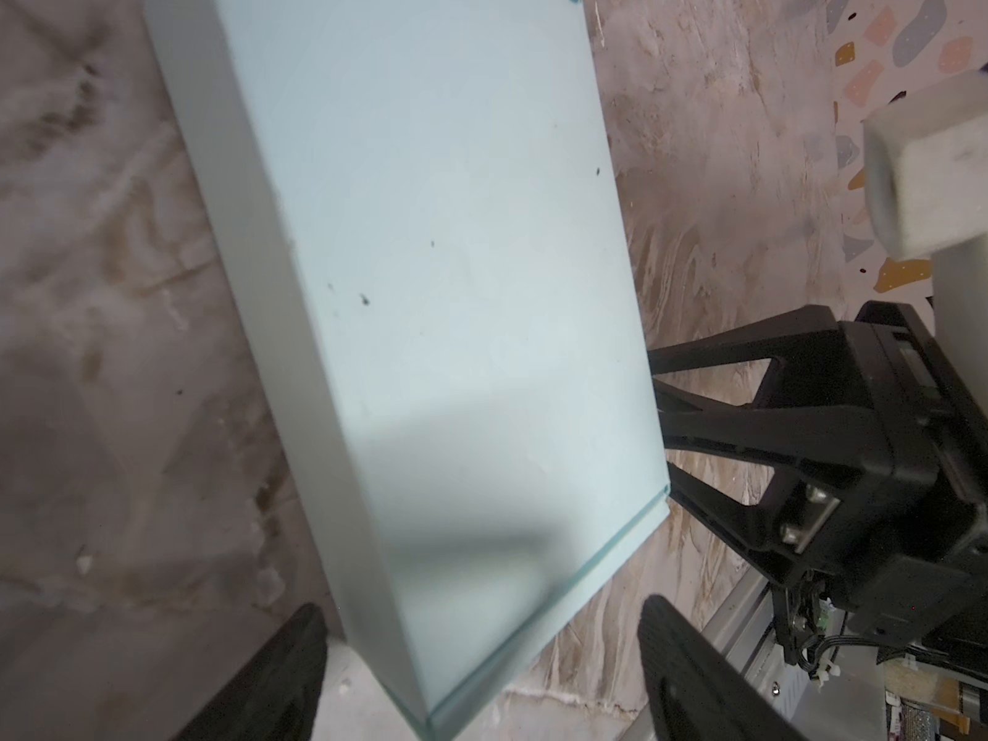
Let me know the depth of the box near (441,289).
Answer: That's 8.8cm.
What move in the plane normal to the approach direction makes the tool tip face the box near (441,289) head-on?
Answer: Shift 0.7cm to the left and 6.6cm up.
